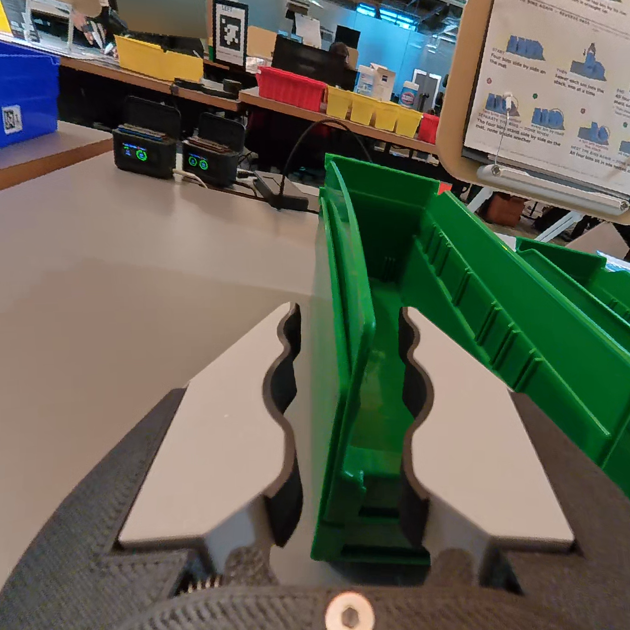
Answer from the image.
[request] The grey table at (57, 357) is how far from the instruction sheet at (579, 34), in mm? Number only.
[reply] 668
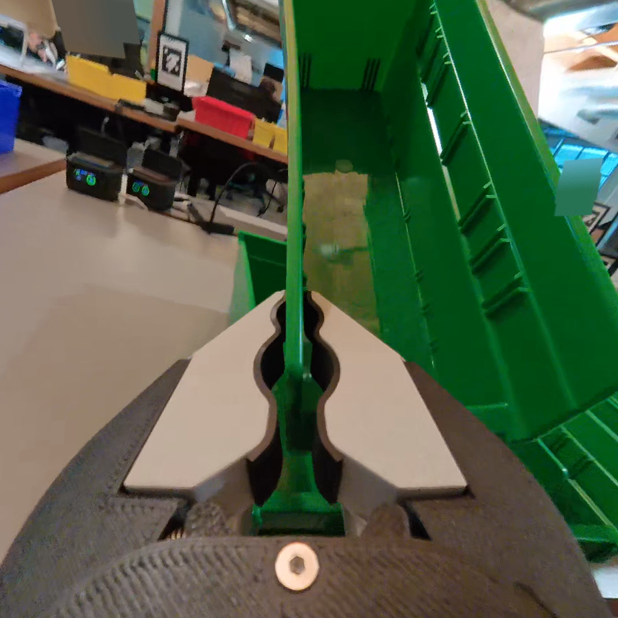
[request] The green bin at (476, 221) is how far from the grey table at (40, 336), in mm? Number only.
[reply] 343
